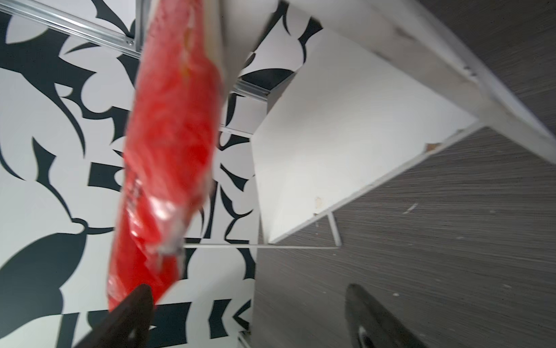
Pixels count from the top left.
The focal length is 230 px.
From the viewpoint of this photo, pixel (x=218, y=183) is 70 centimetres away.
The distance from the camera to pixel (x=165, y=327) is 59 centimetres.
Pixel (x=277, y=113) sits 38 centimetres from the camera.
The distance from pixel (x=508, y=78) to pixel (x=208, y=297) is 74 centimetres.
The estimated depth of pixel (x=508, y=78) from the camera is 29 centimetres.
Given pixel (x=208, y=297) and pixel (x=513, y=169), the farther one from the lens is pixel (x=208, y=297).
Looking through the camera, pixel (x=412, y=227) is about 35 centimetres away.
